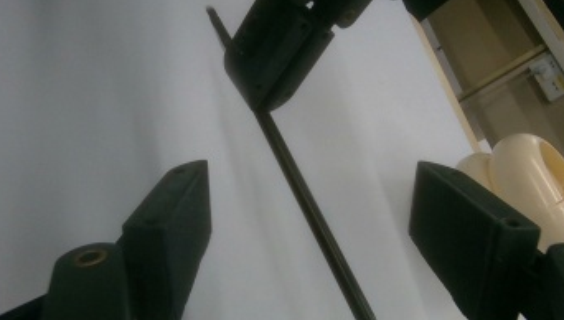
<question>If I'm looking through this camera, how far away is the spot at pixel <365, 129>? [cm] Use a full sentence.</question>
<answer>From the lens, the spot at pixel <365, 129> is about 30.9cm away.</answer>
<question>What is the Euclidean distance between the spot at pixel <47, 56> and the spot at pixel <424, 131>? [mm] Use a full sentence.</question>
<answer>The spot at pixel <424, 131> lies at a distance from the spot at pixel <47, 56> of about 343mm.</answer>
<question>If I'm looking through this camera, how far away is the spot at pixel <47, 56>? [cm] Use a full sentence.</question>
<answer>Relative to the camera, the spot at pixel <47, 56> sits at a depth of 16.1cm.</answer>
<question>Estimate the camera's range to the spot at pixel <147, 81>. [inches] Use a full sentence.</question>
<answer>The spot at pixel <147, 81> appears at a camera distance of 7.5in.</answer>
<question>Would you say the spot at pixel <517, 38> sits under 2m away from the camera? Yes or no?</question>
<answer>Yes</answer>
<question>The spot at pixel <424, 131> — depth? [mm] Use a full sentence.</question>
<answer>The distance between the lens and the spot at pixel <424, 131> is 384mm.</answer>
